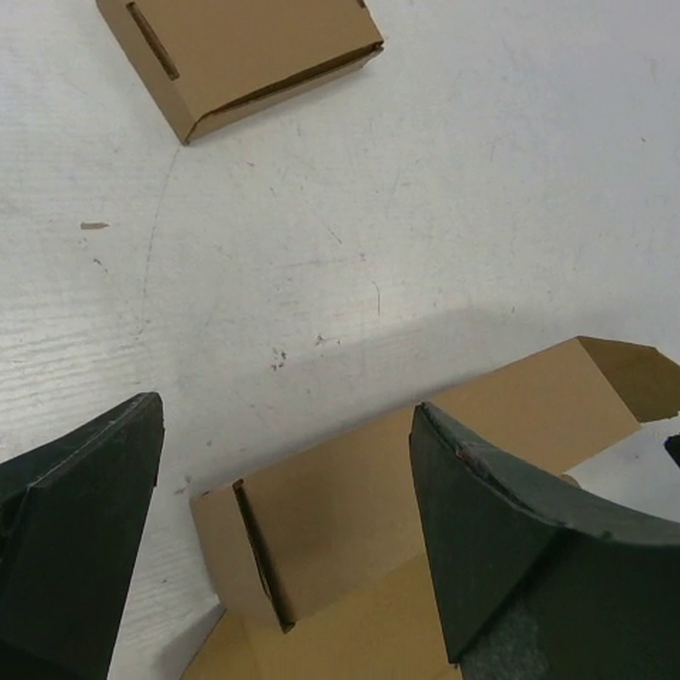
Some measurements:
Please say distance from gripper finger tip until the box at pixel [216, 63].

201 mm

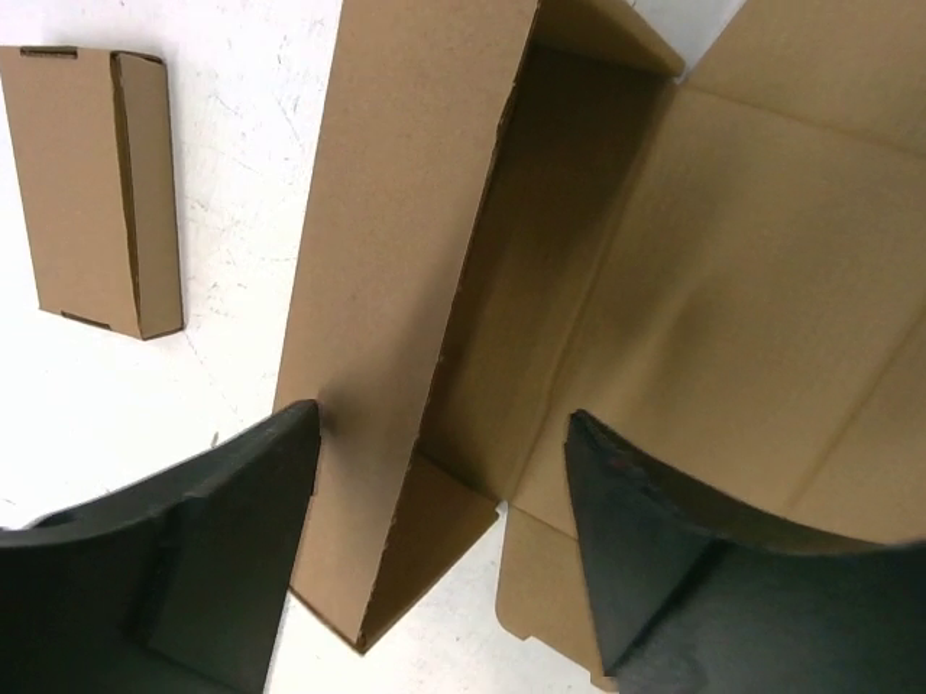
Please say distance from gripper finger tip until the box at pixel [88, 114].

224 mm

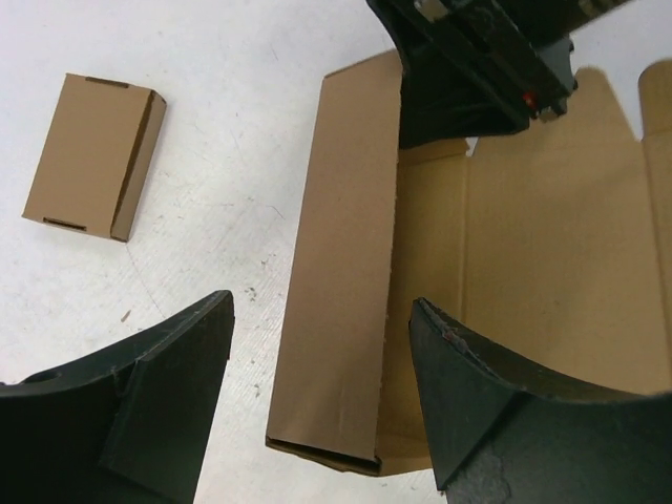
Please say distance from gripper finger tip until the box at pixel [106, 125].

296 mm

